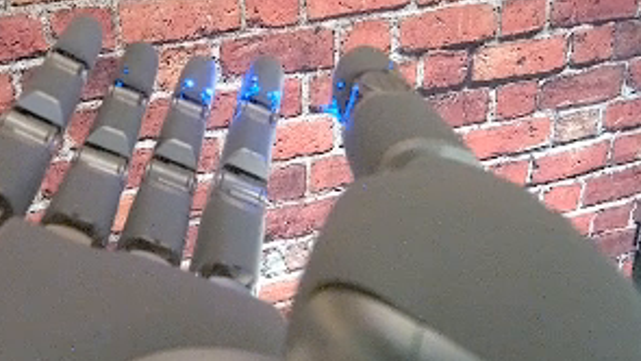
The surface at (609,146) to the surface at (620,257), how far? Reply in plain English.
The surface at (620,257) lies at a distance from the surface at (609,146) of about 25.7 centimeters.
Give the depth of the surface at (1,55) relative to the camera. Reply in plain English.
Measured from the camera, the surface at (1,55) is 56.7 centimeters away.
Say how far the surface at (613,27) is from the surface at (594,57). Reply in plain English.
The surface at (613,27) and the surface at (594,57) sit about 5.7 centimeters from each other.
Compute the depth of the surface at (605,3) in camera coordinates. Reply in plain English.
Along the camera's viewing axis, the surface at (605,3) is 99.5 centimeters out.
